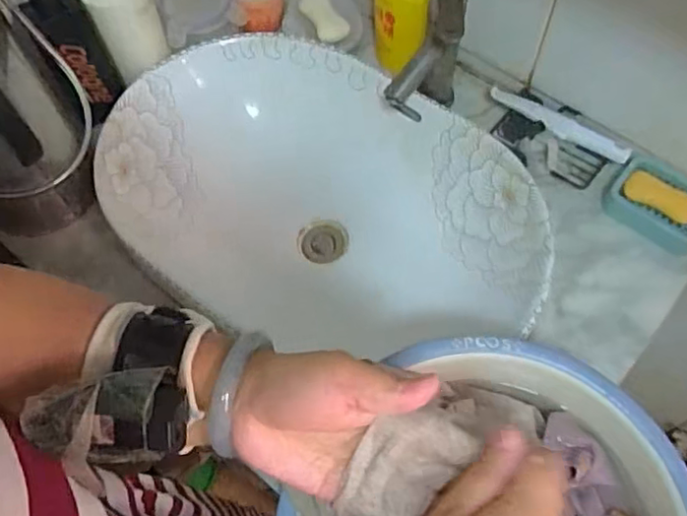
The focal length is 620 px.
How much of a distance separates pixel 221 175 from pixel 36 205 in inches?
9.25

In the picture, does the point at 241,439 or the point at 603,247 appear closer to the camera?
the point at 241,439

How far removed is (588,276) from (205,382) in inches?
21.27

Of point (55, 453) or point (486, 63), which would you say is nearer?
point (55, 453)

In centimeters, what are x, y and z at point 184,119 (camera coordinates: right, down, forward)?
(-21.5, -18.7, 85.2)

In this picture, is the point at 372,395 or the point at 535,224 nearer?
the point at 372,395

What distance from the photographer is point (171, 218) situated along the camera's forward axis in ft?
2.79

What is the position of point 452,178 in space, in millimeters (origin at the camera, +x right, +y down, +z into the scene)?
(141, -102, 809)

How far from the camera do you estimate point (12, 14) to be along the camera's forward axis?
647 millimetres

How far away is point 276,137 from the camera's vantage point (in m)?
0.87

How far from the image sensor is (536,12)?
73.3cm

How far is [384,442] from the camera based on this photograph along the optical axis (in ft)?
1.11

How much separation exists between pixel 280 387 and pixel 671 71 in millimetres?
604

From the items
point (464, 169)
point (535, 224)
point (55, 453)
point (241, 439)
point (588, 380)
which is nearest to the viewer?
point (55, 453)

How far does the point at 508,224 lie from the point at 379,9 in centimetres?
32.5

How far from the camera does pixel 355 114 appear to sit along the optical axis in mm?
849

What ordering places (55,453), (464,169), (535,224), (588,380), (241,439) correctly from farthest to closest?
(464,169)
(535,224)
(588,380)
(241,439)
(55,453)

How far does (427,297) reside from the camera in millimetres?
794

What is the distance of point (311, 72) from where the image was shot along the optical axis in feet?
2.83

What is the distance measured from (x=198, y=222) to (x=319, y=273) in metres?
0.18

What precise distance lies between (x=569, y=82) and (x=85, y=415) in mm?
701

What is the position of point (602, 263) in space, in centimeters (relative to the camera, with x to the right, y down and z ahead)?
(31.2, 0.7, 74.2)

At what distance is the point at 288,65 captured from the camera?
86.4 cm
